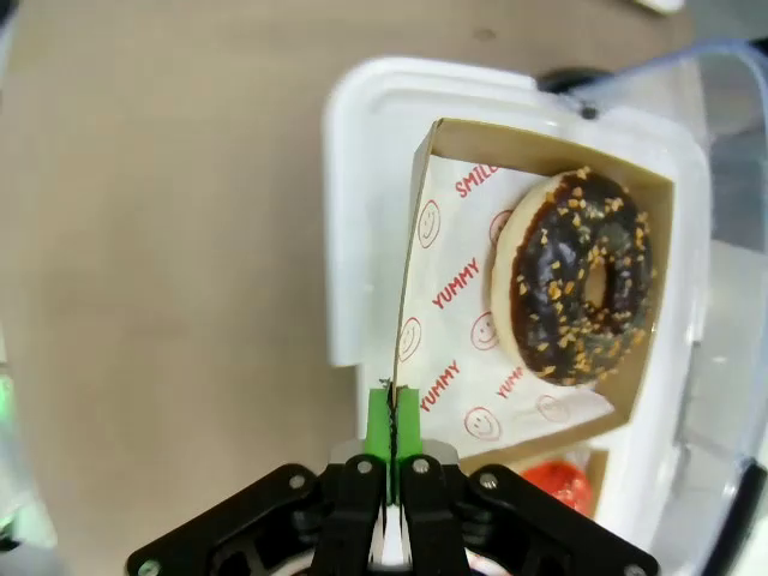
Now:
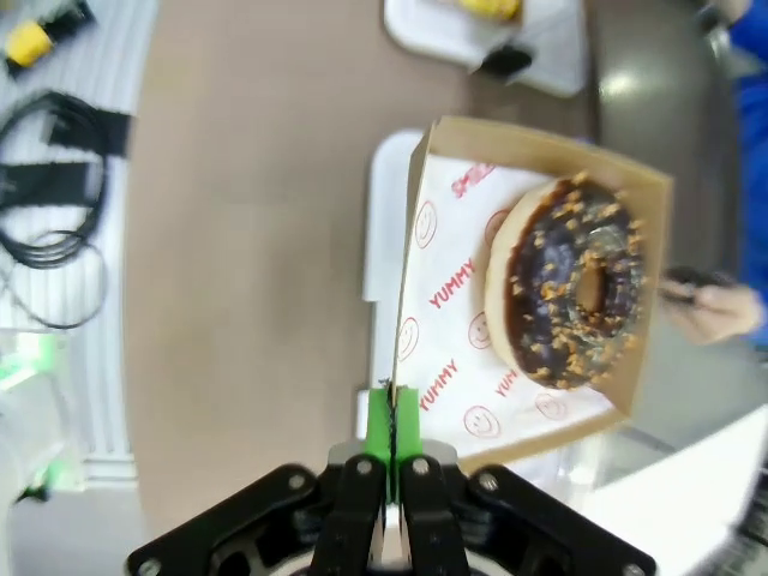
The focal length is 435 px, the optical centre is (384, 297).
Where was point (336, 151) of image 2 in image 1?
[280, 103]
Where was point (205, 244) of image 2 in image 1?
[82, 274]
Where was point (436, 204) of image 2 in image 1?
moved
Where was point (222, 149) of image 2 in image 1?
[101, 124]
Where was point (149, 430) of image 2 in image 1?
[59, 520]
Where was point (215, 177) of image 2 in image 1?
[91, 168]
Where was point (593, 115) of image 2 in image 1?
hidden
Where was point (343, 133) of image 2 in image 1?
[292, 72]
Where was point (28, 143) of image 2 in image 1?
out of view
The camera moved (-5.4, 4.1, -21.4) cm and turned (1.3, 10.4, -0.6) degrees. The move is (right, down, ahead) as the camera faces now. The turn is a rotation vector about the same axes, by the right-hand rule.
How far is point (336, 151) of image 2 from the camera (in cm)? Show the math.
Same point in image 1: (280, 103)
Lens distortion: too large to triangulate
Estimated depth: about 44.4 cm
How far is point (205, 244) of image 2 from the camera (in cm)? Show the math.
Same point in image 1: (82, 274)
Lens distortion: too large to triangulate
Estimated depth: about 40.9 cm
